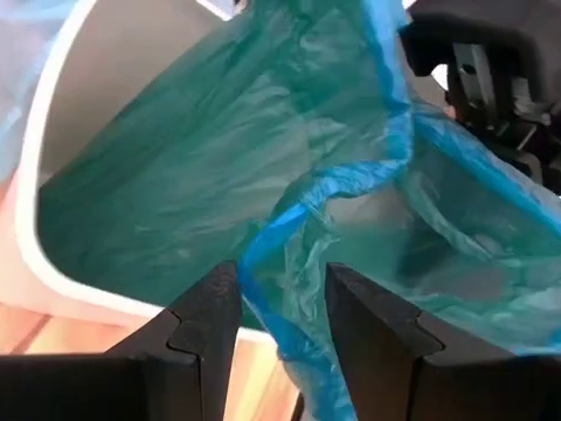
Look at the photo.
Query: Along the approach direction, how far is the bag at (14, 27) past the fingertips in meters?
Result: 0.220 m
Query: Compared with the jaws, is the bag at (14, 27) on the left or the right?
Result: left
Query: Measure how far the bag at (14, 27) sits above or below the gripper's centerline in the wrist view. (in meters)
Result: 0.092 m up
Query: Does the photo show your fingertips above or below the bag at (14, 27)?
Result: below
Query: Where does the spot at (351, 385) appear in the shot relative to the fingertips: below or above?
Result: below
